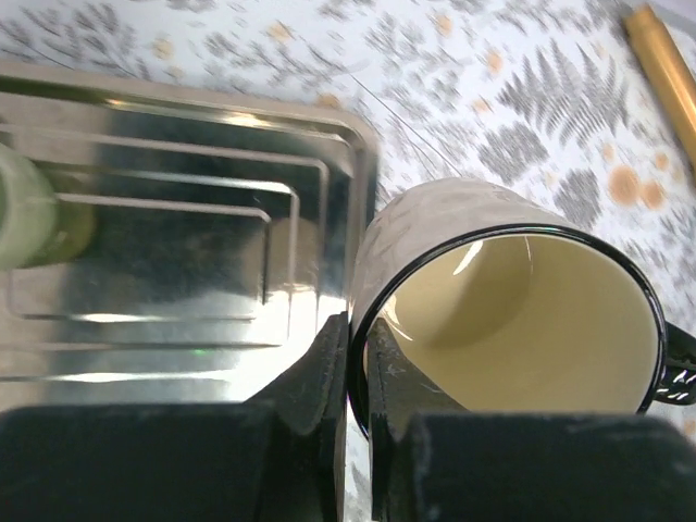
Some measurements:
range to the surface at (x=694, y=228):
0.505 m
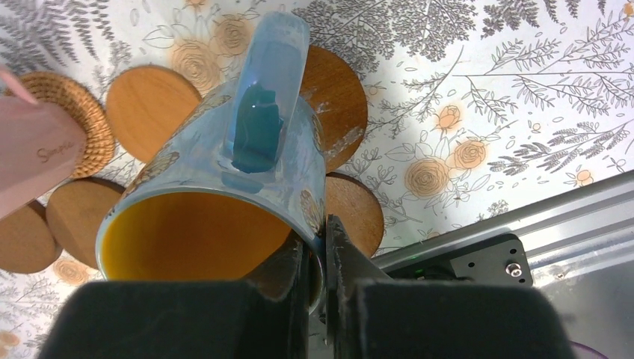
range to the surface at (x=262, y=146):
0.103 m
